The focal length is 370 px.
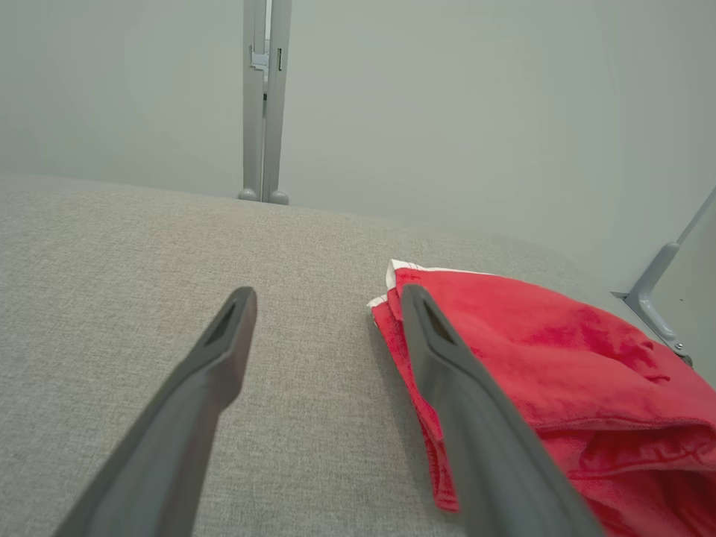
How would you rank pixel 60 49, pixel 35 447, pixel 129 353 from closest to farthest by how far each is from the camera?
1. pixel 35 447
2. pixel 129 353
3. pixel 60 49

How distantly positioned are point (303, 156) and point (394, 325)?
55.7 cm

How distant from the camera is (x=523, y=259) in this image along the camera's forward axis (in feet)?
1.44

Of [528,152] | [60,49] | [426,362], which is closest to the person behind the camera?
[426,362]

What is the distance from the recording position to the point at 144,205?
0.36 m

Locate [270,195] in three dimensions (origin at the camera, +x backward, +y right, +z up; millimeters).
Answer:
(-738, -182, 151)

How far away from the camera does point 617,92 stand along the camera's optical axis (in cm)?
71.9

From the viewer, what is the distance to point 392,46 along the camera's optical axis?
0.62 m

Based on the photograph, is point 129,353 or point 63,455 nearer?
point 63,455

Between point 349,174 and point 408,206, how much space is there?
148mm

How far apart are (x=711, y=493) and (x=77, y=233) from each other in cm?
44.5

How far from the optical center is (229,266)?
29.2cm

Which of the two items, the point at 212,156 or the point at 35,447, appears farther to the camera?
the point at 212,156

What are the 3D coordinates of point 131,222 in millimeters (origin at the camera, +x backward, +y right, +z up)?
(-324, -216, 44)

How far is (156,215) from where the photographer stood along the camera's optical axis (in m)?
0.34

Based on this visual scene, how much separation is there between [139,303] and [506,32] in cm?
70.4

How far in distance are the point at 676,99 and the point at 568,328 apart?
2.606ft

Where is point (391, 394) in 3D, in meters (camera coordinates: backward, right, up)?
(-0.230, 0.020, -0.078)

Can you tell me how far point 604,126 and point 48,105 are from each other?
41.23 inches

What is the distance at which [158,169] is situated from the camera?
67.3cm

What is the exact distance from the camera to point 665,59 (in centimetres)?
69.6

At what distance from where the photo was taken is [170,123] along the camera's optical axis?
0.63m
